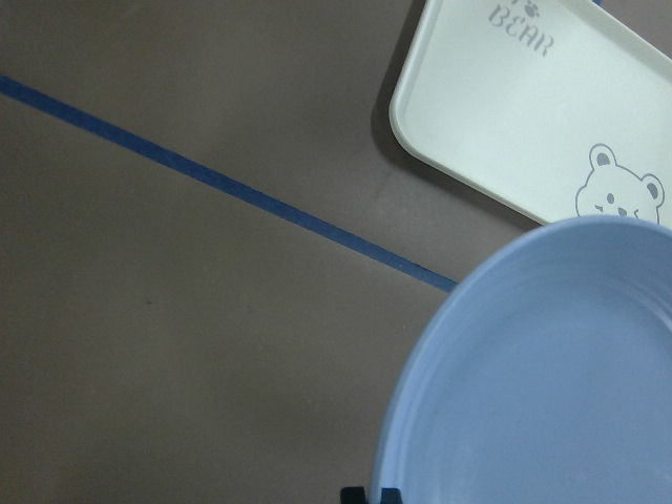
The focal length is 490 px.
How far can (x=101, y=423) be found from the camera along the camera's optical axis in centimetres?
24.7

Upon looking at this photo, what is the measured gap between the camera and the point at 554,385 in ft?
0.626

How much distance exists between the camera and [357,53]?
335mm

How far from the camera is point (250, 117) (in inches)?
11.85

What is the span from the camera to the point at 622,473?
0.193 meters

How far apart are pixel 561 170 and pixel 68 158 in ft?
1.119

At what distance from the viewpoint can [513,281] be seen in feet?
0.594

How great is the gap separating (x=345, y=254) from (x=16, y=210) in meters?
0.181

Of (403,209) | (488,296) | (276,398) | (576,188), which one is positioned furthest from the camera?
(576,188)

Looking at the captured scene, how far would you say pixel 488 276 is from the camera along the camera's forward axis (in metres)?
0.175

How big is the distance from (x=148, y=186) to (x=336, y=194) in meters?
0.112

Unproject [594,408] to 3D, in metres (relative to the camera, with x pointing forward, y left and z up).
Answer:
(0.194, -0.103, -0.061)

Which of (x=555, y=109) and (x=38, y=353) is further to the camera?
(x=555, y=109)

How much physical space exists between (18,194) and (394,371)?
0.763ft

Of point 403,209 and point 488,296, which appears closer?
point 488,296

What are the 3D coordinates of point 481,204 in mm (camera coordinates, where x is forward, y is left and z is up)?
(353, -105, 37)

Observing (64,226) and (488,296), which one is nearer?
(488,296)

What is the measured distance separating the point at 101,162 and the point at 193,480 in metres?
0.178

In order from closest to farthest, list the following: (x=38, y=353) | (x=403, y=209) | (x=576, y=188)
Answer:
1. (x=38, y=353)
2. (x=403, y=209)
3. (x=576, y=188)

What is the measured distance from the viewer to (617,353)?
0.659ft

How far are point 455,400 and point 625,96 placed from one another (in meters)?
0.372

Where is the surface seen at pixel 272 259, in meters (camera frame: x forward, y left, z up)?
(0.291, 0.038, -0.003)

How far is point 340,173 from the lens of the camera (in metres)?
0.317
